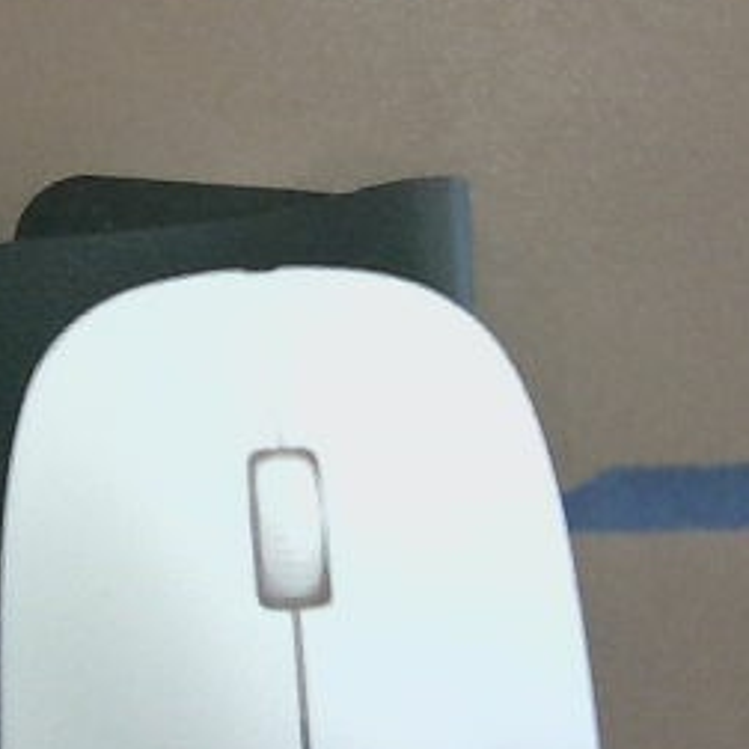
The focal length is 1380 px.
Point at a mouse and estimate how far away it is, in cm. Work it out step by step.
Pixel: (301, 747)
Opposite edges: (1, 634), (581, 634)
Span in pixels = 581 − 1 = 580 px
Actual span ≈ 6.0 cm
Distance from the camera = focal length × actual span / span in pixels = 1380 × 6.0 / 580 = 14.3 cm
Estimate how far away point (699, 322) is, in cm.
21.5
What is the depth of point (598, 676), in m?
0.20
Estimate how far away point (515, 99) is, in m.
0.22
